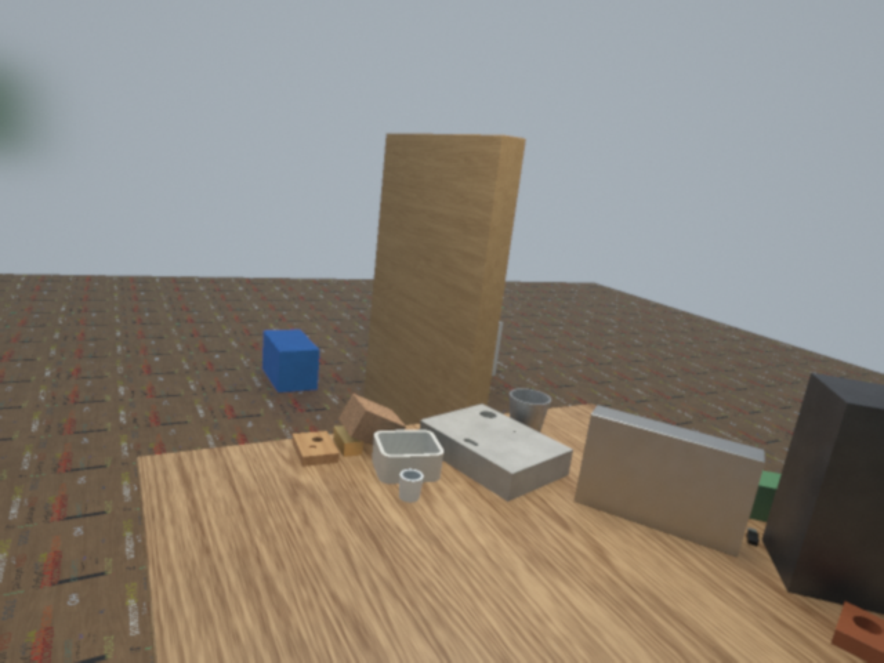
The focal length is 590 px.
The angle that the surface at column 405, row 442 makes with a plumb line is 0 deg.
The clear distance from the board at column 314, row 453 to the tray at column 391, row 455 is 52 mm.
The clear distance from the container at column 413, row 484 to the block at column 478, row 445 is 97 mm.
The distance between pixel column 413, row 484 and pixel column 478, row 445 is 143 mm.
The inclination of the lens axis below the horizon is 15 deg.
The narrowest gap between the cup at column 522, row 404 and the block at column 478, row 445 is 18 mm.
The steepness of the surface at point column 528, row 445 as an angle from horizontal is 0 deg.
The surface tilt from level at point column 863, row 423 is 90 deg.
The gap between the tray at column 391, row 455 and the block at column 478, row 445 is 12 mm.
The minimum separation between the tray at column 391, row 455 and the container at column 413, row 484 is 20 mm.
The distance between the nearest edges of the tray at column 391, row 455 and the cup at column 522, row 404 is 177 mm.
